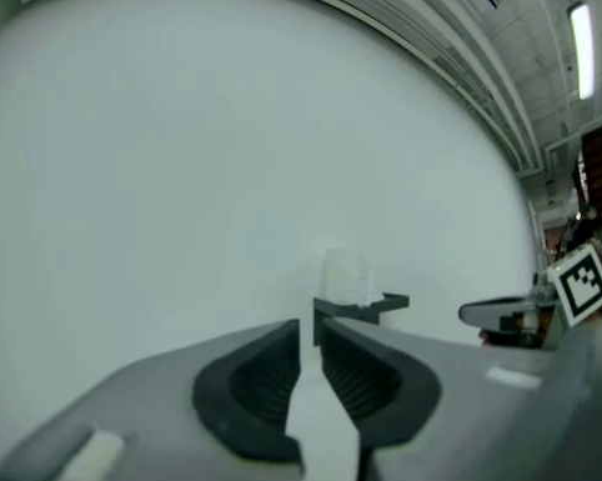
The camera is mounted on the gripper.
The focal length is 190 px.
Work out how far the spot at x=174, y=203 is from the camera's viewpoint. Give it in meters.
It's about 0.30 m away.
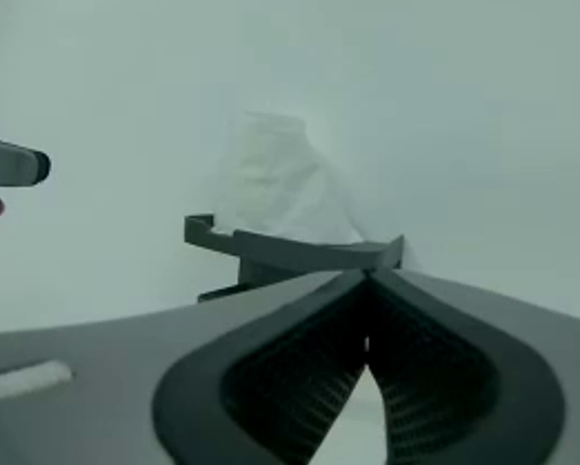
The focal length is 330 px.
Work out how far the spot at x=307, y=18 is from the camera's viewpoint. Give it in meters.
It's about 0.34 m away.
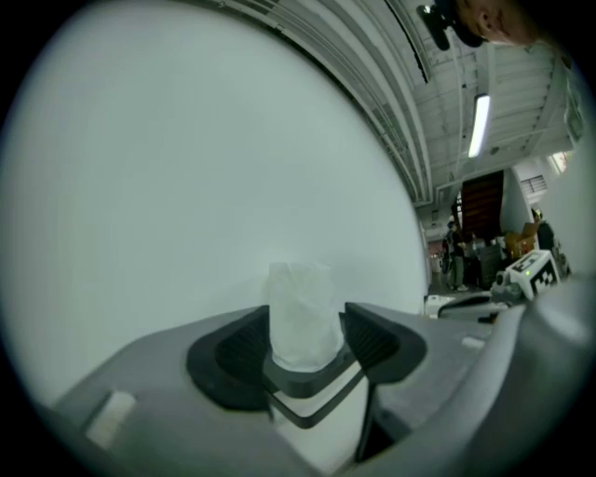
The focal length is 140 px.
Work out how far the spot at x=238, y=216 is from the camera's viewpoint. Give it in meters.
It's about 0.18 m away.
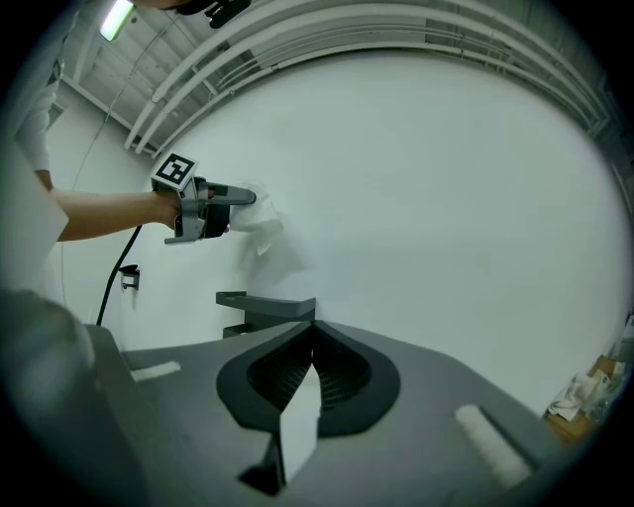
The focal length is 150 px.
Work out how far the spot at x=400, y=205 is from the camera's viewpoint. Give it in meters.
It's about 0.28 m away.
